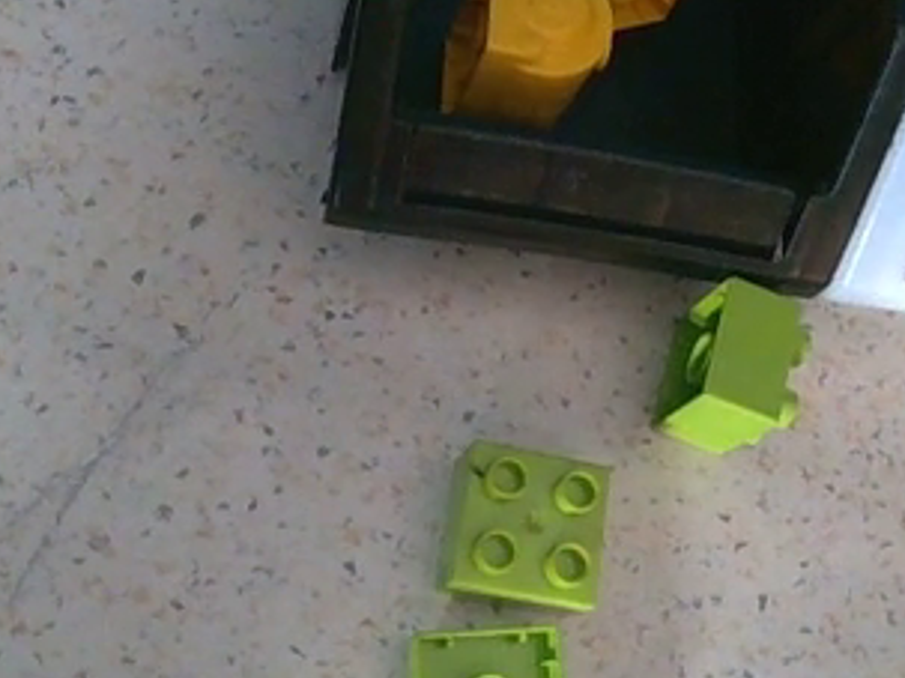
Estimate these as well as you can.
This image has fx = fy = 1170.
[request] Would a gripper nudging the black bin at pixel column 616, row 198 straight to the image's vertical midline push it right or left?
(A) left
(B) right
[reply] (A) left
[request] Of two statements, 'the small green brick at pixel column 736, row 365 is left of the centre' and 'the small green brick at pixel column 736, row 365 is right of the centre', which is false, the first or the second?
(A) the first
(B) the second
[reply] (A) the first
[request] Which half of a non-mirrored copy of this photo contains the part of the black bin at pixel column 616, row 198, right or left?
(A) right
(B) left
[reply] (A) right
